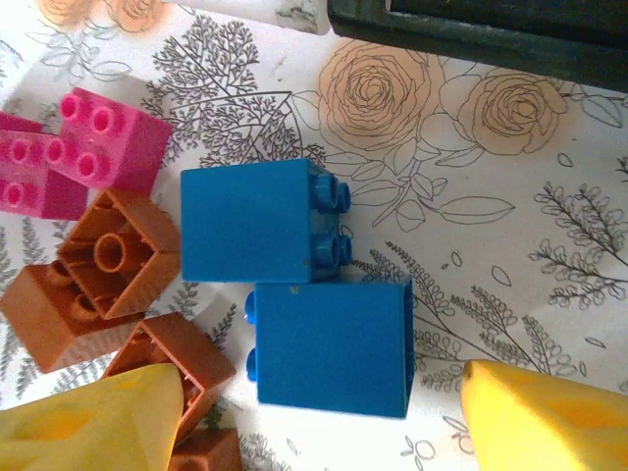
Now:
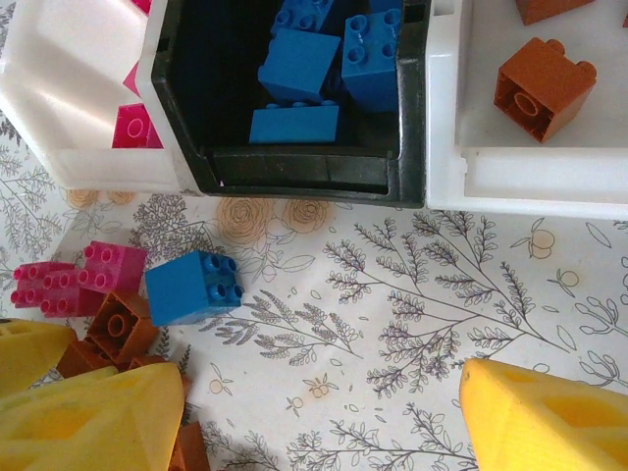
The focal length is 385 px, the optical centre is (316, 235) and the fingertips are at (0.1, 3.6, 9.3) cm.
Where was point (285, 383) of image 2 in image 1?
[408, 412]
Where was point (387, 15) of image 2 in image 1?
out of view
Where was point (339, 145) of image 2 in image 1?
out of view
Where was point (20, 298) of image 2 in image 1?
out of view
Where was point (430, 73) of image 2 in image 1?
out of view
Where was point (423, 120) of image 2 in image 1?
out of view
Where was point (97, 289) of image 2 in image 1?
[80, 180]
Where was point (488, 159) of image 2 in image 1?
out of view
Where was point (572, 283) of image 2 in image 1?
out of view
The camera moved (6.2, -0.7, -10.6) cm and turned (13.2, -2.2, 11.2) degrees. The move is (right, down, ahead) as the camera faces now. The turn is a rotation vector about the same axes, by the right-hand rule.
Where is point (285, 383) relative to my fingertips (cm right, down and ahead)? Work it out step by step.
Same point in image 1: (408, 412)
Lens distortion: small
Corrected for the turn = (408, 412) rotated by (-13.2, 2.2, -11.2) degrees = (486, 509)
Disparity in x = 486 − 285 = 201 px
Pixels from centre = 486 − 316 = 170 px
Depth = (focal length × move right − pixels from centre × move ahead) ÷ disparity = (385 × 6.2 − 170 × (-10.6)) ÷ 201 = (2387 − (-1802)) ÷ 201 = 4189 ÷ 201 = 20.8 cm
Right of the camera = (x − centre x) × depth ÷ focal length = (285 − 316) × 20.8 ÷ 385 = -1.7 cm
Down from the camera = (y − centre y) × depth ÷ focal length = (383 − 235) × 20.8 ÷ 385 = 8.0 cm
From the fingertips = (right, down, depth) − fingertips = (-1.7, 8.0, 20.8) − (0.1, 3.6, 9.3) = (-1.8, 4.4, 11.5) cm
Between the fingers? no
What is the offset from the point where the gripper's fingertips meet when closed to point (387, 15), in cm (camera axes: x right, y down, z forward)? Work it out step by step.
Same point in image 1: out of view, so can't triangulate
Depth by eye ≈ 17.4 cm
Right of the camera ≈ 3.2 cm
Down from the camera ≈ -10.1 cm
From the fingertips = (right, down, depth) − fingertips = (3.2, -10.1, 17.4) − (0.1, 3.6, 9.3) = (3.1, -13.7, 8.1) cm
Between the fingers? no
